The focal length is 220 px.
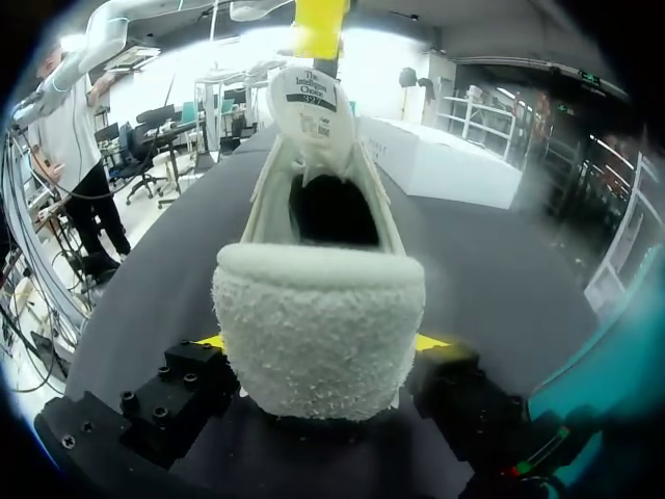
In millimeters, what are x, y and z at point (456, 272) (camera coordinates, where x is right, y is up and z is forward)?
(138, -22, 202)

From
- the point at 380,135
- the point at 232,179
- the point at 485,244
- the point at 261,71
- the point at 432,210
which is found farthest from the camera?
the point at 261,71

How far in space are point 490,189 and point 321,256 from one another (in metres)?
0.456

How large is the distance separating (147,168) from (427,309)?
302.4 cm

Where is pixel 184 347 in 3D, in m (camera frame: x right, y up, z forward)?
(-0.055, -0.037, 0.067)

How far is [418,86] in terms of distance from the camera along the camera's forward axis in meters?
3.364

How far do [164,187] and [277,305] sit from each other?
2.966 meters

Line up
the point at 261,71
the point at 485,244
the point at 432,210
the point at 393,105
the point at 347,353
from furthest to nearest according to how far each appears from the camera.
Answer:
the point at 393,105 > the point at 261,71 > the point at 432,210 > the point at 485,244 > the point at 347,353

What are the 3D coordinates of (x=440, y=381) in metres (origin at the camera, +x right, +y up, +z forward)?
(0.041, -0.047, 0.062)

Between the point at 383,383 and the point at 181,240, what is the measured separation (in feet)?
0.832

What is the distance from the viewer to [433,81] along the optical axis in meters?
3.250

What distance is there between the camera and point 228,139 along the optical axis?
1973mm

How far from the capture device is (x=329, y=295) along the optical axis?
0.171 feet

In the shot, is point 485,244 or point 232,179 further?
point 232,179

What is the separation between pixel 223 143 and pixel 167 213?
222.3cm

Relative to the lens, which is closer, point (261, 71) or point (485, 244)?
point (485, 244)

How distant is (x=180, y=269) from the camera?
184 millimetres

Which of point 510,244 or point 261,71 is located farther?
point 261,71

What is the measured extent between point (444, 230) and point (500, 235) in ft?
0.407

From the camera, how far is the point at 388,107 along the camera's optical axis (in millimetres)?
3707

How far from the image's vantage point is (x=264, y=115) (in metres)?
3.481

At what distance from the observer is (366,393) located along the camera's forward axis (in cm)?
6.2

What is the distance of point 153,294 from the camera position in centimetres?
15.7
